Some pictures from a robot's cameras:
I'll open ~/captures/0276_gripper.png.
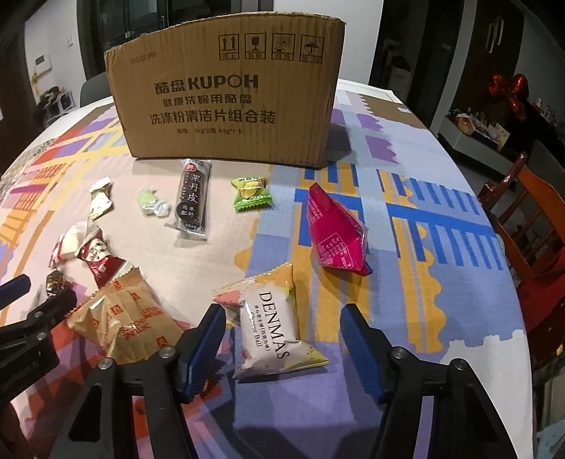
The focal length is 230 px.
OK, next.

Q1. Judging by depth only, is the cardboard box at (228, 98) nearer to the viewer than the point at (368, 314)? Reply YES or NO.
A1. NO

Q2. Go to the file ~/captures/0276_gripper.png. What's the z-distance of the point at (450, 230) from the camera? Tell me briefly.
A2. 0.185 meters or so.

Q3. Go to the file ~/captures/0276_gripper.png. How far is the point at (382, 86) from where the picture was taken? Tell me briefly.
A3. 2.682 meters, roughly.

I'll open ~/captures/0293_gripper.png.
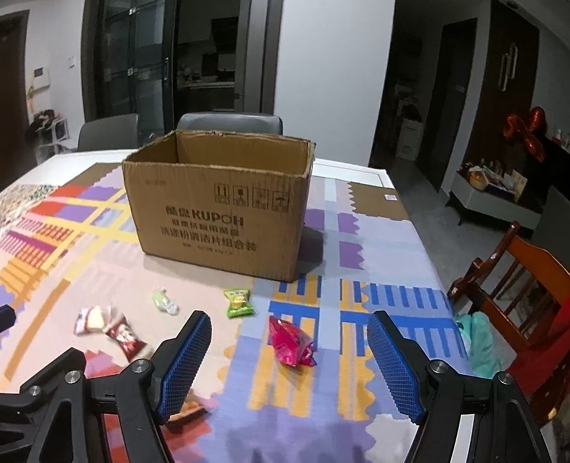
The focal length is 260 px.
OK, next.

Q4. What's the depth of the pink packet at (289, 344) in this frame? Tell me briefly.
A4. 0.219 meters from the camera.

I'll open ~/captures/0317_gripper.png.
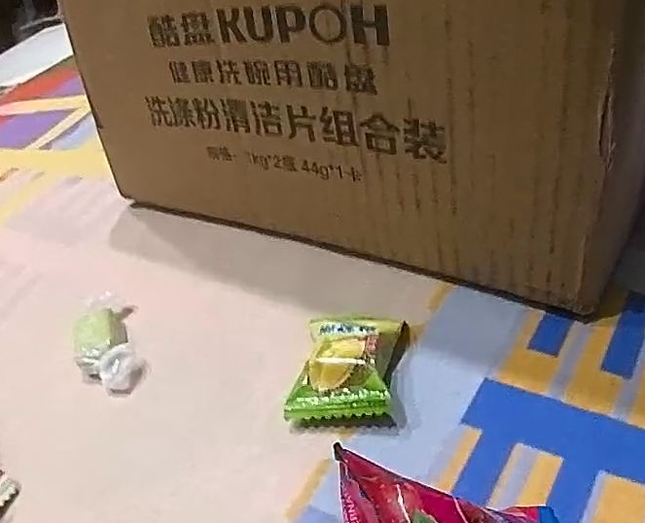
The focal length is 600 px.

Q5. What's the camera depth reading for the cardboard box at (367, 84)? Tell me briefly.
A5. Close to 0.168 meters.

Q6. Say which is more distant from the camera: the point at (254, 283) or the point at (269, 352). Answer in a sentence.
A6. That would be the point at (254, 283).

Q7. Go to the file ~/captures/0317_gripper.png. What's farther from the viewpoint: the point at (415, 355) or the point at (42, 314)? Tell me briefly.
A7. Looks like the point at (42, 314).

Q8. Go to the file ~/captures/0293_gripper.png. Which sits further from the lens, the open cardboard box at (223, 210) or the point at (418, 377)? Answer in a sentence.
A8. The open cardboard box at (223, 210) lies farther out.

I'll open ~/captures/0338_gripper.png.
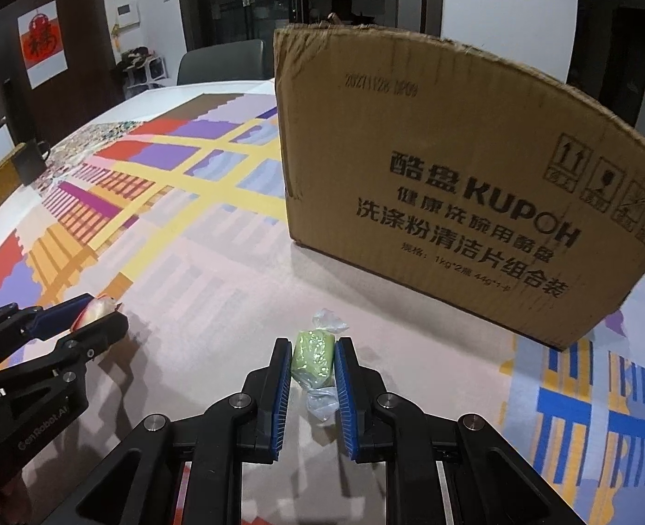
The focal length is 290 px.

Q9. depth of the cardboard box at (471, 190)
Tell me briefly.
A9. Depth: 0.117 meters.

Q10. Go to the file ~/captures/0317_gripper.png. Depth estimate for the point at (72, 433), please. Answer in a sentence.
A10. That's 0.185 meters.

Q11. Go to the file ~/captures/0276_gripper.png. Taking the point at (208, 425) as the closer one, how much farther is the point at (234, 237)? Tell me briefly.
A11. Roughly 0.083 meters.

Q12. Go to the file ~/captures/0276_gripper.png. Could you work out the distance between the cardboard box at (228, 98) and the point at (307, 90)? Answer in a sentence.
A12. It's about 0.068 meters.

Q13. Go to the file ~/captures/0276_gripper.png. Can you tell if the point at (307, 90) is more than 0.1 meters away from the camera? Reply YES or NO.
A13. YES

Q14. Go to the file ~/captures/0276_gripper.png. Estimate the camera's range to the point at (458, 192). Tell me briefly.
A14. Roughly 0.228 meters from the viewpoint.

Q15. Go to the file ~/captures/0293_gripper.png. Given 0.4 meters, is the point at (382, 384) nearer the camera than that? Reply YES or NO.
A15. YES

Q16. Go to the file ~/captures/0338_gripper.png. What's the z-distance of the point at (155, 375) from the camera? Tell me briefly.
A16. About 0.147 meters.

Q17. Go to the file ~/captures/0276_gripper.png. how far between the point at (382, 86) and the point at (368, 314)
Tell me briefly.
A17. Approximately 3.667 meters.

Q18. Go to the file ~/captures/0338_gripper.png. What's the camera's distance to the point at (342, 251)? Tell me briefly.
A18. Somewhere near 0.195 meters.

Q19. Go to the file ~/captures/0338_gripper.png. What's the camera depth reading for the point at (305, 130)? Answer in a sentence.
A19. It's 0.138 meters away.

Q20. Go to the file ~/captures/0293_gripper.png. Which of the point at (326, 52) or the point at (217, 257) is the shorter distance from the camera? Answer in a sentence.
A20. The point at (217, 257) is nearer.

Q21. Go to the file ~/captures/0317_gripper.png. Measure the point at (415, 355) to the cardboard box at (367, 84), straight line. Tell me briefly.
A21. ~0.082 meters

